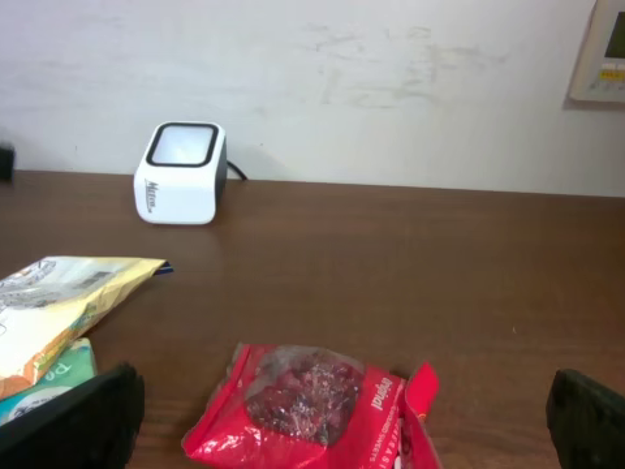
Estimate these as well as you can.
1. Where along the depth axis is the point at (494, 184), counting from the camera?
61.4 cm.
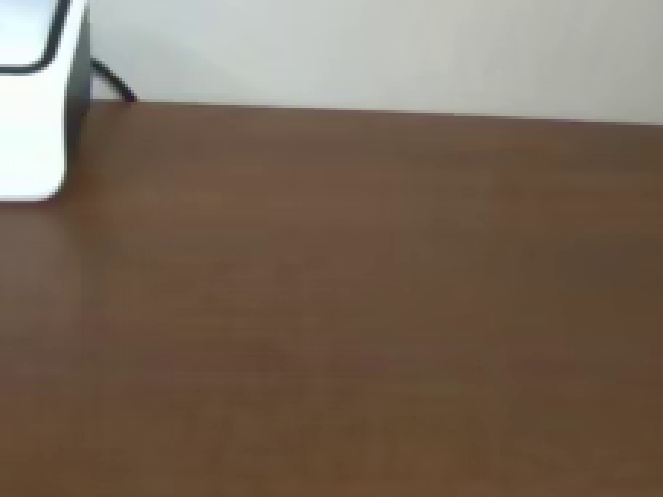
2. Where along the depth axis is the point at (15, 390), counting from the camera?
37.4 cm.
